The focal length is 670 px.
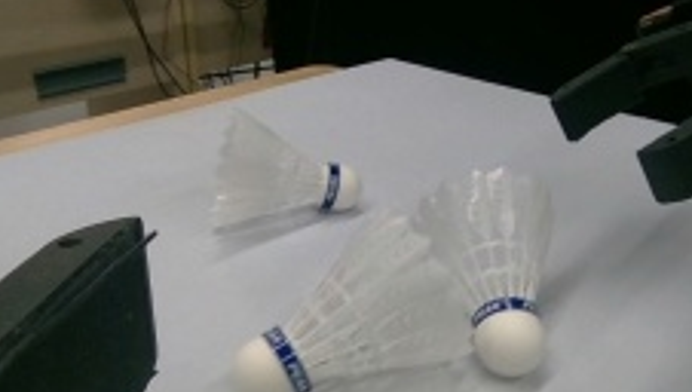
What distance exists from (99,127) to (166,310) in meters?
0.320

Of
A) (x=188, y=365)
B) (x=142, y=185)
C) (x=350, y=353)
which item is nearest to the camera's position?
(x=350, y=353)

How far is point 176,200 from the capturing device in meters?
0.391

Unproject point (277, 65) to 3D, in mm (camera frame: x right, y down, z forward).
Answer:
(-166, -316, 1633)

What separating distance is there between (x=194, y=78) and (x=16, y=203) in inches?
55.28

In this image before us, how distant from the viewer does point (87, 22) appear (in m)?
1.508

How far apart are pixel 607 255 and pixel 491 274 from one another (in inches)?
4.35

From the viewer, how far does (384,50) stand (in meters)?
1.634

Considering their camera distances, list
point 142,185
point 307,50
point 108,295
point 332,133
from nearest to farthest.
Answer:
point 108,295, point 142,185, point 332,133, point 307,50

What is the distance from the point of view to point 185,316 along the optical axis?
0.286 metres

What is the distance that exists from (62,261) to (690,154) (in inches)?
8.09

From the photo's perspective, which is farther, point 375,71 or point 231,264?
point 375,71

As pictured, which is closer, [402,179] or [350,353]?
[350,353]

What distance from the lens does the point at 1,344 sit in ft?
0.211

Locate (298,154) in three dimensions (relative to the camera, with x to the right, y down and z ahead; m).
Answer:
(-0.025, -0.022, 0.359)

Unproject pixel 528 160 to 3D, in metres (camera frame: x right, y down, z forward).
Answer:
(0.122, -0.024, 0.441)

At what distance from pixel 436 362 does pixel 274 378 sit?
63 mm

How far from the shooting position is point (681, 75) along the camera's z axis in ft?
0.928

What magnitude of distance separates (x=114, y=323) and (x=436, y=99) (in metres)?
0.506

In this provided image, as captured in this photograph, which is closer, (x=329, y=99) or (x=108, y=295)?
(x=108, y=295)

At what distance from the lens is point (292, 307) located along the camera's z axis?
11.48 inches

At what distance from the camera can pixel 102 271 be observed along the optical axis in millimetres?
83

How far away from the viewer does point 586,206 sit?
0.380 metres
